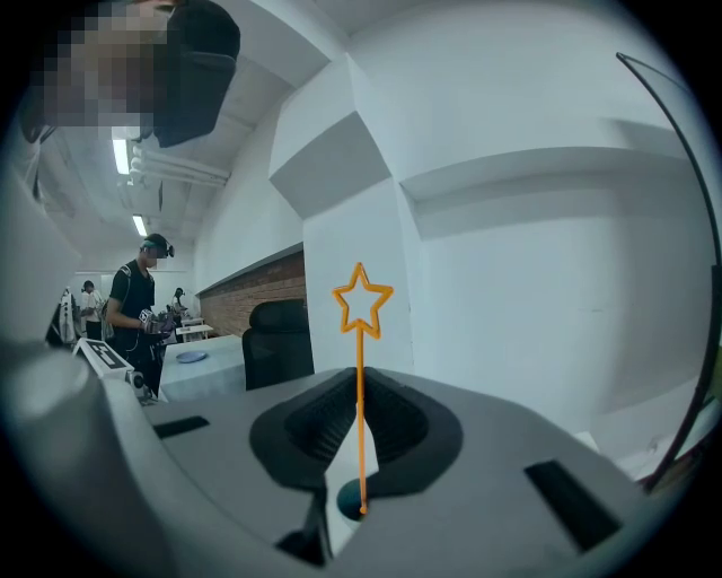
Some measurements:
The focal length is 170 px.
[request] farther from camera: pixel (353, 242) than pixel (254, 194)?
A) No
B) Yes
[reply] A
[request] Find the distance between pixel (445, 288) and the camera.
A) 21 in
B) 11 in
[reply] A
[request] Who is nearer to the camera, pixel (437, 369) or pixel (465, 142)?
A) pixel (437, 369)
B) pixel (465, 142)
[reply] B
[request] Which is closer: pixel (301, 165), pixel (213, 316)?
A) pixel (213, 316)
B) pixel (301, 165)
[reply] B
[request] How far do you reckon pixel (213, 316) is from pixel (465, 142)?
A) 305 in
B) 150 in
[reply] B
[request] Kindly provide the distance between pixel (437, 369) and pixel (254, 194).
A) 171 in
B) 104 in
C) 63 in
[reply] C
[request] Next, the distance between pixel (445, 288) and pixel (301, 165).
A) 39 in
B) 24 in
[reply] B
